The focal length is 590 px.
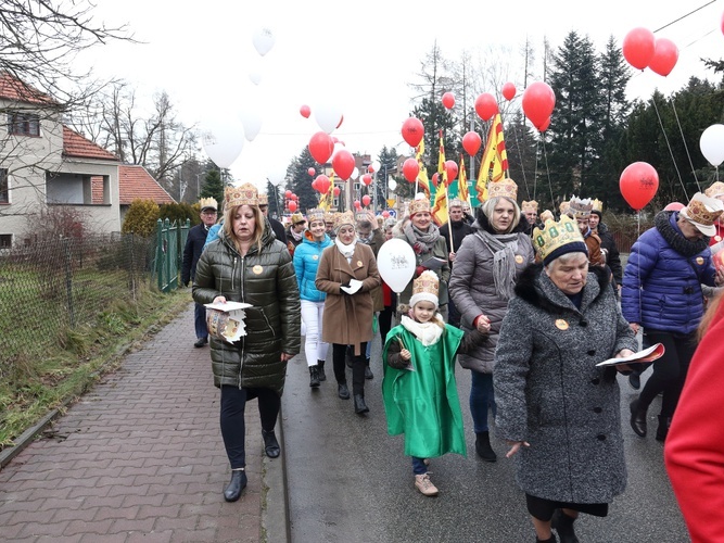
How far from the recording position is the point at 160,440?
4918 millimetres

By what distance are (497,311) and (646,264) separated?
1379 mm

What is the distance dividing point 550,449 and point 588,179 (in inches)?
1709

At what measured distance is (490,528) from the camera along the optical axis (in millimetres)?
3675

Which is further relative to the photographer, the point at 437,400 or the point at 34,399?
the point at 34,399

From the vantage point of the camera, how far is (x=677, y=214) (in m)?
4.94

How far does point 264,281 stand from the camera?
405 cm

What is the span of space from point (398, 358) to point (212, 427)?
2.14 metres

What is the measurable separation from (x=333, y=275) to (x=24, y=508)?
3.56 m

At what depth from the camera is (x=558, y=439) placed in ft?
9.34

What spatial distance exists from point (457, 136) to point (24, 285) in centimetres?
3986

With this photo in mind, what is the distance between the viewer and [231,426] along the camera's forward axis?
12.9 ft

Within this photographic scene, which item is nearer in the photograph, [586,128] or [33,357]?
[33,357]

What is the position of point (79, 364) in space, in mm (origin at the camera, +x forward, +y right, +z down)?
(7257, -3488, 1147)

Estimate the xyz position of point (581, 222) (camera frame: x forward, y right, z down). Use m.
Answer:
(7.87, 2.90, -0.65)

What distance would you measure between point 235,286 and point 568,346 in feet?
7.32

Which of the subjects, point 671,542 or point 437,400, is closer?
point 671,542

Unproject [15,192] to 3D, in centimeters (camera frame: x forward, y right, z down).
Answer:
(2888, -1706, -387)

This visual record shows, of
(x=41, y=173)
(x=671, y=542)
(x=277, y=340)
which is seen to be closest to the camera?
(x=671, y=542)

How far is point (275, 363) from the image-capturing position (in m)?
4.13

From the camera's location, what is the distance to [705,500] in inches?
52.7

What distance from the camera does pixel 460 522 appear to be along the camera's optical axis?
3755mm

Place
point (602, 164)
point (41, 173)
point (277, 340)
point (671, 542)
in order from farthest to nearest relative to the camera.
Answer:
point (602, 164), point (41, 173), point (277, 340), point (671, 542)
